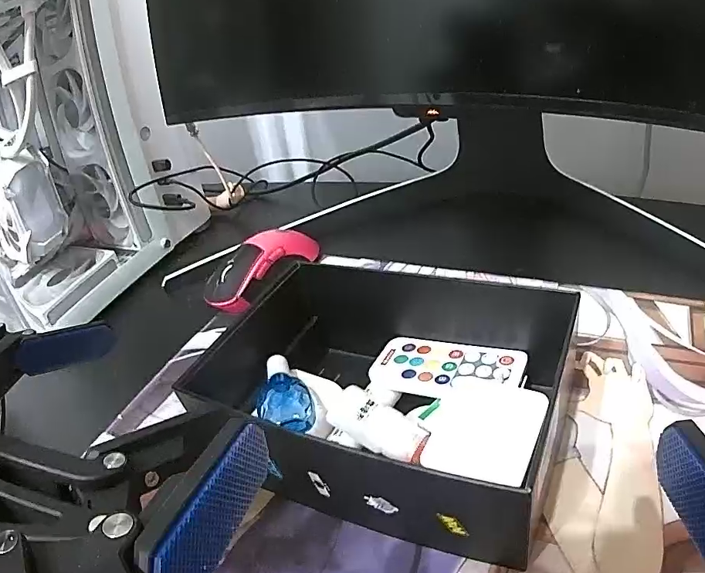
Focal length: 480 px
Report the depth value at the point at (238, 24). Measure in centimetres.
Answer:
About 35.7 centimetres.
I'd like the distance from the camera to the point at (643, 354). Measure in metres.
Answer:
About 0.257 metres.
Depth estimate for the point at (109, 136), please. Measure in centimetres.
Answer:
About 45.4 centimetres.
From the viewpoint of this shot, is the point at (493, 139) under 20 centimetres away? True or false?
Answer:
False.
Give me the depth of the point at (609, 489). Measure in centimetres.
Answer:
About 19.2 centimetres.
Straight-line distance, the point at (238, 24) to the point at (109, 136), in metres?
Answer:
About 0.203 metres.
